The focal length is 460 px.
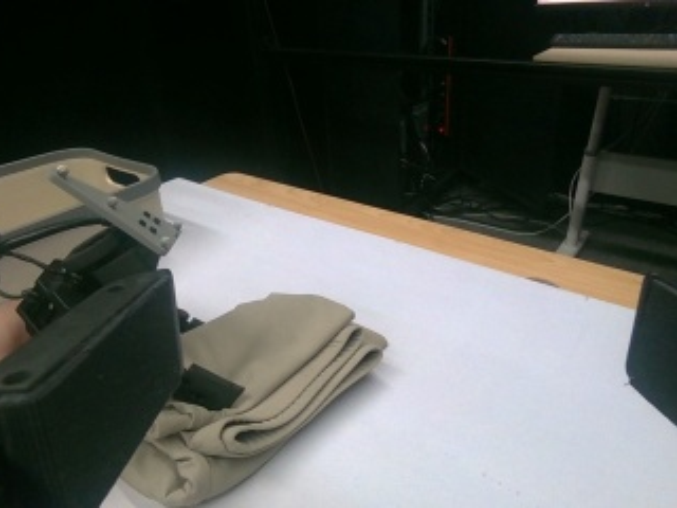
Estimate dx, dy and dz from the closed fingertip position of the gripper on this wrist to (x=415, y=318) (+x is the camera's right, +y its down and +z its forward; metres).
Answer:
(0.055, 0.050, 0.285)

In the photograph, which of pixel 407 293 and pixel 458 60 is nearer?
pixel 407 293

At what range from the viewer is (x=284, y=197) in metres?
0.696

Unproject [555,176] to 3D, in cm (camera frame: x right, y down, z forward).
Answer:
(93.5, -33.2, 195.0)

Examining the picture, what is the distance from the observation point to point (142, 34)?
1.066 m

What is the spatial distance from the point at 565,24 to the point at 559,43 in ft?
1.604

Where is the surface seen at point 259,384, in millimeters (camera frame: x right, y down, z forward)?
(-52, 85, 303)

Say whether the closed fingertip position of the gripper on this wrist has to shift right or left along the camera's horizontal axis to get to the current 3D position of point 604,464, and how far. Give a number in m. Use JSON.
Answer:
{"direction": "right", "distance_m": 0.146}

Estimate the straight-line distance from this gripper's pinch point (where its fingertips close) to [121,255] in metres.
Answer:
0.204

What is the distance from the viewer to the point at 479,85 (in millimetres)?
2072

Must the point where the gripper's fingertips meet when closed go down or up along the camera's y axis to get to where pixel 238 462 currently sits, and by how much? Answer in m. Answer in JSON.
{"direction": "down", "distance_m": 0.115}

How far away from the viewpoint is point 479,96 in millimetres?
2091

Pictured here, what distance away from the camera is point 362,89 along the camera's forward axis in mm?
1726

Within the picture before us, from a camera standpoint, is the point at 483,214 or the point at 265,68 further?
the point at 483,214

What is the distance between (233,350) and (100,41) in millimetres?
941

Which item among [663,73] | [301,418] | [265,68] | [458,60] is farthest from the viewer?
[265,68]

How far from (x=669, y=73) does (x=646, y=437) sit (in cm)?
100.4

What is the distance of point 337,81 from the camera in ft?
5.719

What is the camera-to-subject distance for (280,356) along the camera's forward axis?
1.054 feet

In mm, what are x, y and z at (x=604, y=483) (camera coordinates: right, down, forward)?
(152, 131, 257)

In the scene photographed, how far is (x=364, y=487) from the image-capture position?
0.264 metres

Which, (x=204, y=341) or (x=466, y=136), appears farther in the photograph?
(x=466, y=136)

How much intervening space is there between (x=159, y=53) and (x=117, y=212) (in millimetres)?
1018

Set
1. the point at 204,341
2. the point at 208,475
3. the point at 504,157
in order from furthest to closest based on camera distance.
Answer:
1. the point at 504,157
2. the point at 204,341
3. the point at 208,475

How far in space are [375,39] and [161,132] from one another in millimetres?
923

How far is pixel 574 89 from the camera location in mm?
1794

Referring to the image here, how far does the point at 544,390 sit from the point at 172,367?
0.992 feet
